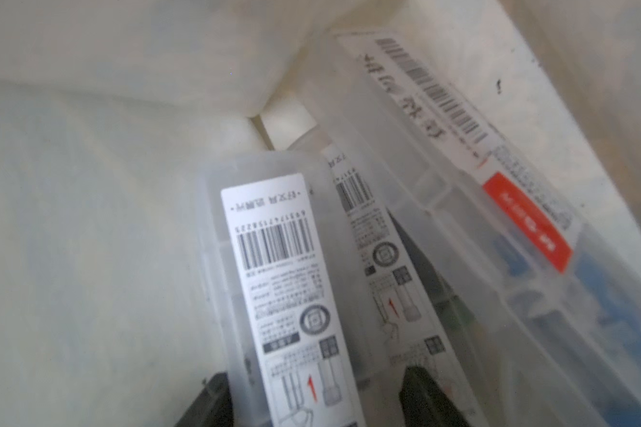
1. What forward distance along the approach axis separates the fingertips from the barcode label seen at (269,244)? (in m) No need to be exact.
The barcode label seen at (269,244) is 0.02 meters ahead.
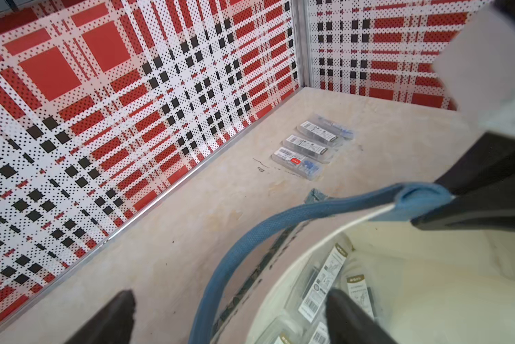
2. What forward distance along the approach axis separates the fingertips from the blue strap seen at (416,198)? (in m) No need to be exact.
The blue strap seen at (416,198) is 0.05 meters ahead.
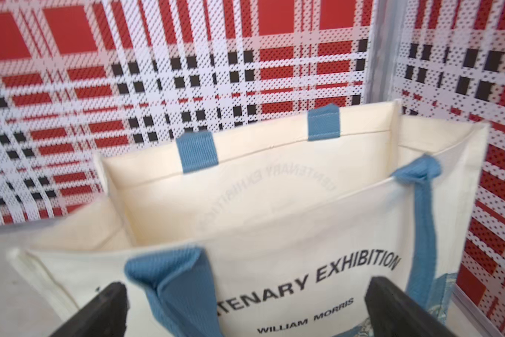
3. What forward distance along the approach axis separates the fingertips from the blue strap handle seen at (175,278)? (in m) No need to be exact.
The blue strap handle seen at (175,278) is 0.03 meters ahead.
